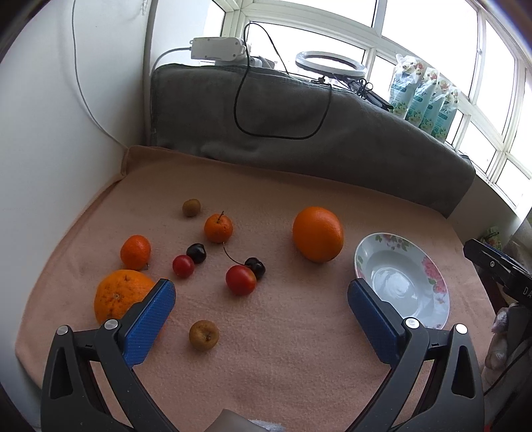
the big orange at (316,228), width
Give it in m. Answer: 0.06 m
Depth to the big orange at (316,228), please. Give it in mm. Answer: 237 mm
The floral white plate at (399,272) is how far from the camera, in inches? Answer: 10 in
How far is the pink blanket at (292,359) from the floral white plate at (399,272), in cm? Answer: 21 cm
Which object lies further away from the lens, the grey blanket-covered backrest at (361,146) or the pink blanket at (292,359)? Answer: The grey blanket-covered backrest
